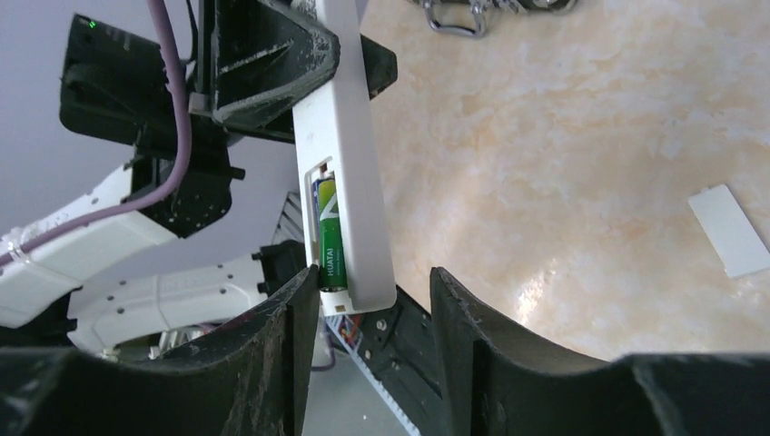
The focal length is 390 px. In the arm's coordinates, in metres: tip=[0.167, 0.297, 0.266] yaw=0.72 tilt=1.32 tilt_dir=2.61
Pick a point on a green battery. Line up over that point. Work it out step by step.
Green battery: pixel (330, 226)
Spot straight below the gripper: (374, 274)
Error right in the image ~ -0.010 m
Error up in the image ~ 0.018 m
Image right, in the arm's axes = (cos(yaw), sin(yaw)) = (cos(0.72), sin(0.72)) = (0.752, 0.659)
Image up, in the arm's axes = (-sin(yaw), cos(yaw)) = (-0.659, 0.752)
Move = error right * image right + error up * image up = -0.010 * (0.752, 0.659) + 0.018 * (-0.659, 0.752) = (-0.019, 0.007) m
Goal = tip + move = (0.167, 0.297) + (-0.019, 0.007) = (0.148, 0.304) m
Length of the move = sqrt((-0.019)**2 + 0.007**2) = 0.02025 m
Lined up already (within 0.02 m)? 0.02025 >= 0.02, so no
